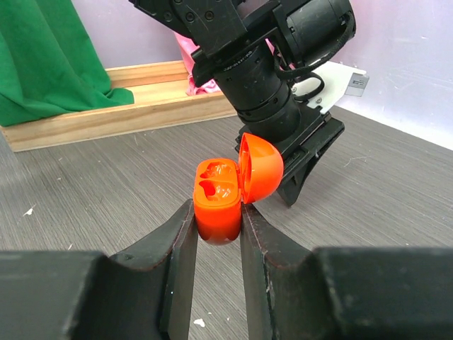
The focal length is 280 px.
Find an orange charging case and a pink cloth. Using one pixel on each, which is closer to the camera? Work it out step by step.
Orange charging case: pixel (225, 183), depth: about 12.4 cm
Pink cloth: pixel (185, 45), depth: about 64.8 cm
Depths: 12.4 < 64.8
Closer: orange charging case
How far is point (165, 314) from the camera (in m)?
0.066
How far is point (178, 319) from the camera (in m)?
0.082
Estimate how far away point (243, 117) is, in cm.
27.9
